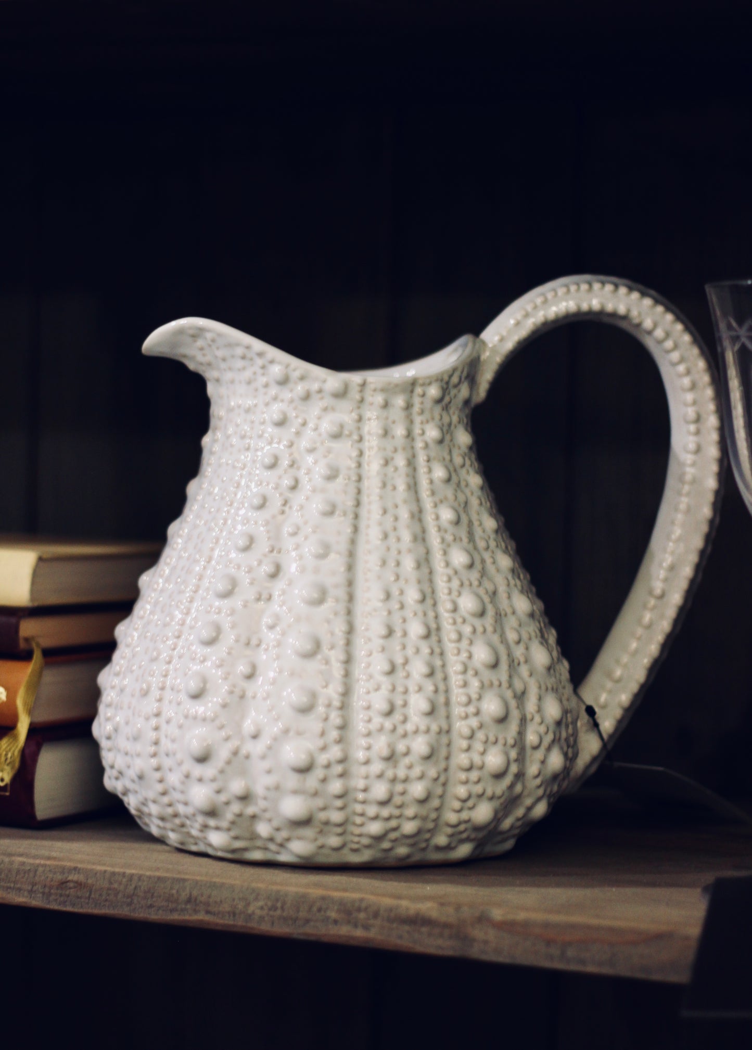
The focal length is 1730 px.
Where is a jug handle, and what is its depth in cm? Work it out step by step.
Pixel: (679, 489)
Edge pixels: (596, 767), (616, 279)
Size in the image = sqrt((616 - 596)**2 + (767 - 279)**2) = 488 px
Real size ~ 19.4 cm
Distance from the camera = focal length * real size / size in the image = 1730 * 19.4 / 488 = 68.8 cm
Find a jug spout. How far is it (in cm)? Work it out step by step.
Pixel: (187, 343)
Edge pixels: (149, 336), (225, 353)
Size in the image = sqrt((225 - 149)**2 + (353 - 336)**2) = 78 px
Real size ~ 3.0 cm
Distance from the camera = focal length * real size / size in the image = 1730 * 3.0 / 78 = 66.5 cm
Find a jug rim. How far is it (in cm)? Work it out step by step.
Pixel: (384, 374)
Edge pixels: (148, 336), (476, 352)
Size in the image = sqrt((476 - 148)**2 + (352 - 336)**2) = 328 px
Real size ~ 12.7 cm
Distance from the camera = focal length * real size / size in the image = 1730 * 12.7 / 328 = 67.0 cm
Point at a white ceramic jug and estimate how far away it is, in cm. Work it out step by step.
Pixel: (380, 608)
Edge pixels: (145, 827), (674, 318)
Size in the image = sqrt((674 - 145)**2 + (827 - 318)**2) = 734 px
Real size ~ 27.4 cm
Distance from the camera = focal length * real size / size in the image = 1730 * 27.4 / 734 = 64.6 cm
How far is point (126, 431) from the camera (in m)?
0.88
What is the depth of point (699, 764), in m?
0.80
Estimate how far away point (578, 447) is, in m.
0.82
